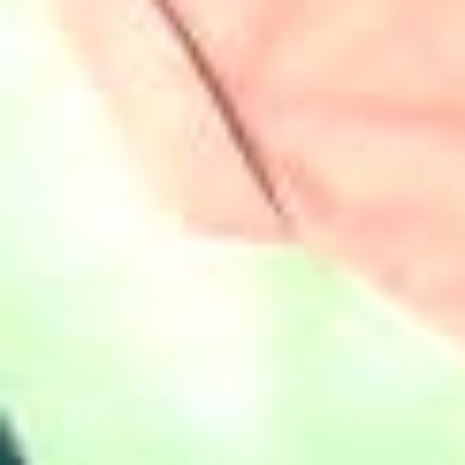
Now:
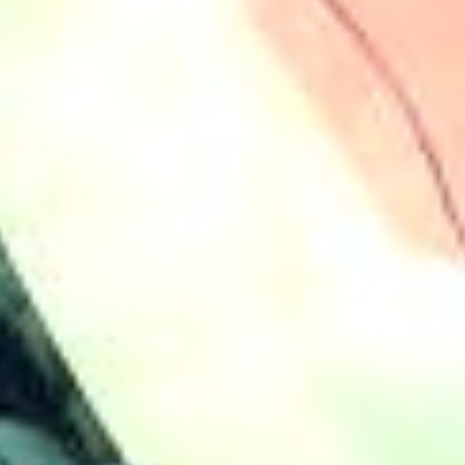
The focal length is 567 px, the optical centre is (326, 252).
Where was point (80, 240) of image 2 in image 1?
out of view
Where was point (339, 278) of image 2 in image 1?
[214, 366]
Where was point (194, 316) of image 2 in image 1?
[76, 360]
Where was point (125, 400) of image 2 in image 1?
[28, 421]
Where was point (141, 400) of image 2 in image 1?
[41, 426]
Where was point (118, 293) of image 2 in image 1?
[9, 312]
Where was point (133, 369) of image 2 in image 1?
[30, 394]
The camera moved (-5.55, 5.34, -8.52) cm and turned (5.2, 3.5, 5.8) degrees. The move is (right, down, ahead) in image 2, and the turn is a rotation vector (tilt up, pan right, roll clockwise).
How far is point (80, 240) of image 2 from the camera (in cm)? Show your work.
In image 1: out of view, so can't triangulate
Estimated depth ≈ 37.7 cm
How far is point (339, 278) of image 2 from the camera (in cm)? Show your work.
In image 1: (214, 366)
Lens distortion: small
Corrected for the turn = (214, 366) rotated by (-5.2, -3.5, -5.8) degrees = (190, 436)
Disparity in y = 436 − 278 = 158 px
Pixels from centre = 436 − 252 = 184 px
Depth = (focal length × move down − pixels from centre × move ahead) ÷ disparity = (567 × 5.34 − 184 × (-8.52)) ÷ 158 = (3027.78 − (-1567.68)) ÷ 158 = 4595.46 ÷ 158 = 29.1 cm
